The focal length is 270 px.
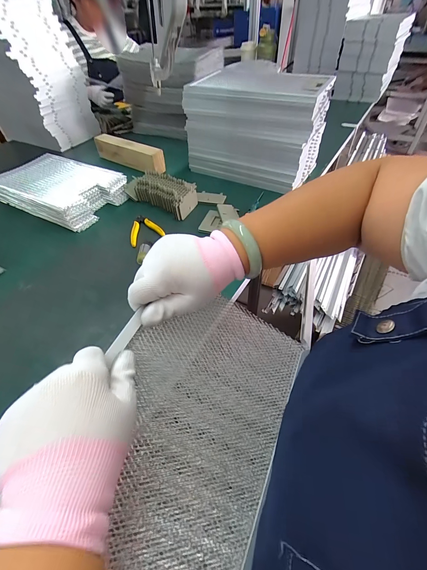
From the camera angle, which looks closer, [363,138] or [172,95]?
[172,95]

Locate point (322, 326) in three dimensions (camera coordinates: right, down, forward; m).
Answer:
(0.259, 0.098, 0.636)

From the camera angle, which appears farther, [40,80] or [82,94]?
[82,94]

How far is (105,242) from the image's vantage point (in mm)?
619

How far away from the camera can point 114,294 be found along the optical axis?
0.51 meters

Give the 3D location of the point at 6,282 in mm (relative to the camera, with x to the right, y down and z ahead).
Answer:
(-419, -6, 541)

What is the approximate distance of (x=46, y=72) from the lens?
2.827ft

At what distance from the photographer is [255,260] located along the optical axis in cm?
29.9

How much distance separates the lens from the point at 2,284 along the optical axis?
1.763 ft

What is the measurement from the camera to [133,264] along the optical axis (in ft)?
1.85

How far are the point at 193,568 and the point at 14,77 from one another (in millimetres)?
1223

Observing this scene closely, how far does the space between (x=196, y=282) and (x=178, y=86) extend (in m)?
0.90

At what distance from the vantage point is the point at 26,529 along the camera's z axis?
0.14 m

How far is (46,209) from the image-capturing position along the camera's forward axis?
2.110ft

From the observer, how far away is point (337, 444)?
0.17m

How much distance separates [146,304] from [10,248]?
0.54m

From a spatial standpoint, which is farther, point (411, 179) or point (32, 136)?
point (32, 136)

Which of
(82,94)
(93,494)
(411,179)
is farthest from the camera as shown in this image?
(82,94)

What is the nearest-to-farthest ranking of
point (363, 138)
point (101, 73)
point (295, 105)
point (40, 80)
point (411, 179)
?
point (411, 179), point (295, 105), point (40, 80), point (363, 138), point (101, 73)

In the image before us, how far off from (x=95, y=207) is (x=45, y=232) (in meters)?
0.14

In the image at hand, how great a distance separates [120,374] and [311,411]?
0.16 metres

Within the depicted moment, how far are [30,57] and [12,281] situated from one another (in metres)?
0.76

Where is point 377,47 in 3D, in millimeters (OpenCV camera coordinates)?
(645, -932, 1050)
